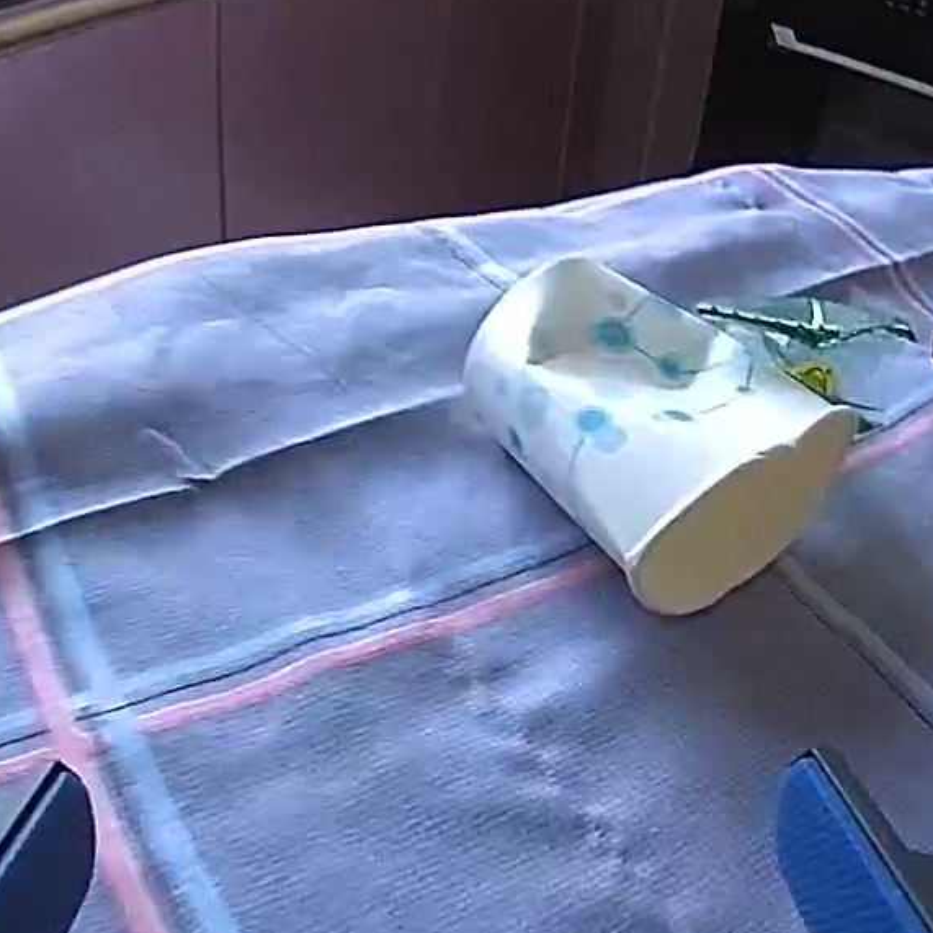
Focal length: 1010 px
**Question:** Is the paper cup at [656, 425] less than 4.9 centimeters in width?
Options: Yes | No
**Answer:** No

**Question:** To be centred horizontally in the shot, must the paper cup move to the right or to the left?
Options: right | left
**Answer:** left

